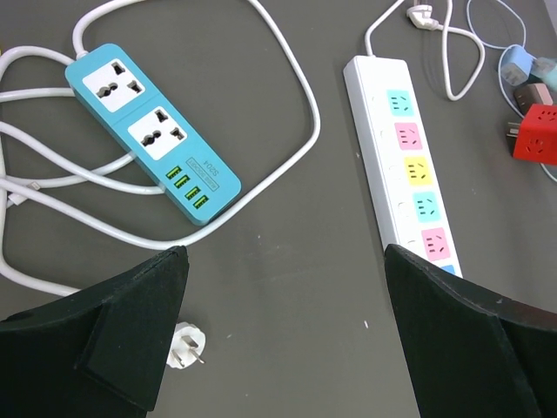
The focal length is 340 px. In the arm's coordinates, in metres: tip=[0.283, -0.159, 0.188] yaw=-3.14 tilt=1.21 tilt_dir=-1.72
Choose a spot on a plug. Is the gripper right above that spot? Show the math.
Plug: at (188, 340)
Spot straight below the gripper: (214, 284)
Gap right in the picture ≈ -0.022 m
Gap up in the picture ≈ -0.044 m
Picture right, in the arm's axes = (cos(yaw), sin(yaw)) = (cos(-3.14), sin(-3.14)) = (-1.000, -0.002)
Picture up, in the arm's axes = (-sin(yaw), cos(yaw)) = (0.002, -1.000)
Move = gap right * picture right + gap up * picture up = -0.022 * (-1.000, -0.002) + (-0.044) * (0.002, -1.000) = (0.022, 0.044) m
Goal = tip + move = (0.283, -0.159) + (0.022, 0.044) = (0.305, -0.115) m
Length of the move = sqrt(0.022^2 + 0.044^2) = 0.049 m
Lined up (within 0.02 m)? 0.049 >= 0.02, so no
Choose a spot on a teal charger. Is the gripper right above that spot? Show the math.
Teal charger: at (110, 86)
Spot straight below the gripper: (214, 284)
Gap right in the picture ≈ -0.101 m
Gap up in the picture ≈ 0.146 m
Picture right, in the arm's axes = (cos(yaw), sin(yaw)) = (cos(-3.14), sin(-3.14)) = (-1.000, -0.002)
Picture up, in the arm's axes = (-sin(yaw), cos(yaw)) = (0.002, -1.000)
Move = gap right * picture right + gap up * picture up = -0.101 * (-1.000, -0.002) + 0.146 * (0.002, -1.000) = (0.101, -0.146) m
Goal = tip + move = (0.283, -0.159) + (0.101, -0.146) = (0.384, -0.305) m
Length of the move = sqrt(0.101^2 + (-0.146)^2) = 0.178 m
Lined up (within 0.02 m)? 0.178 >= 0.02, so no
